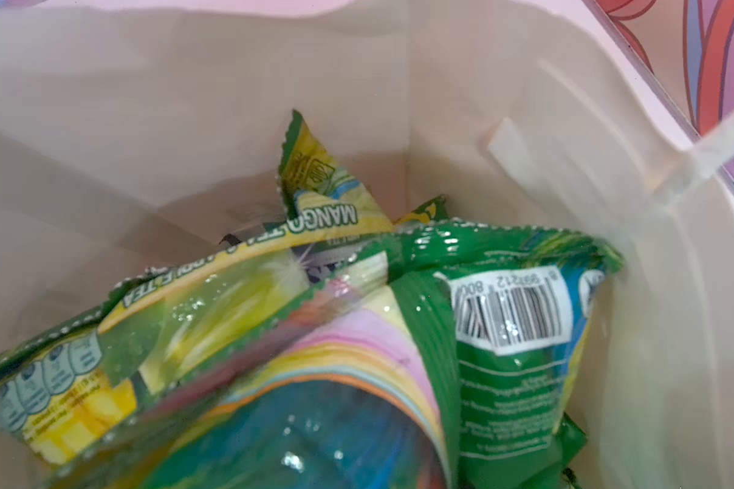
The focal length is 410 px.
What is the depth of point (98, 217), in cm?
32.8
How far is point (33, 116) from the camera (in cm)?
34.2
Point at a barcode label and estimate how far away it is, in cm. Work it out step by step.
Location: (514, 307)
Edge pixels: (507, 269), (517, 352)
Span in the image = √((517 - 507)² + (352 - 269)²) = 84 px
Real span ≈ 2.1 cm
Depth = focal length × real span / span in the image = 410 × 2.1 / 84 = 10.2 cm
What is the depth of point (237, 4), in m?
0.39
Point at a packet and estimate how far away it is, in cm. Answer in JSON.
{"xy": [92, 370], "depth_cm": 10.8}
